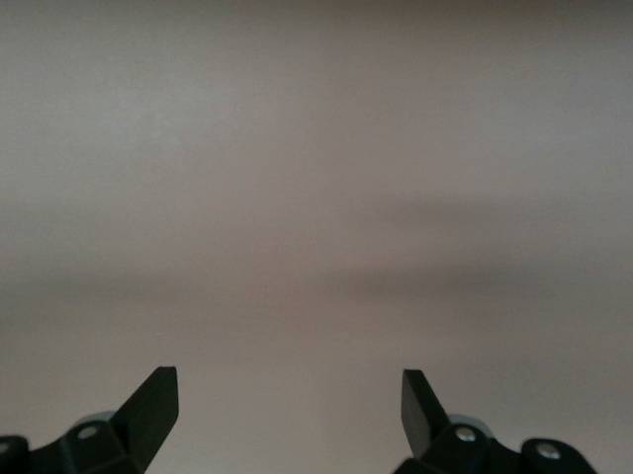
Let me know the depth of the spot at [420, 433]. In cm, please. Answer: 12
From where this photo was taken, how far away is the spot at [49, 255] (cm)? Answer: 48
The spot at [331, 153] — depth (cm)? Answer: 45
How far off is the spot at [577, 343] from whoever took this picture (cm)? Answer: 50
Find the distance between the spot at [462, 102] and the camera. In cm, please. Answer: 43
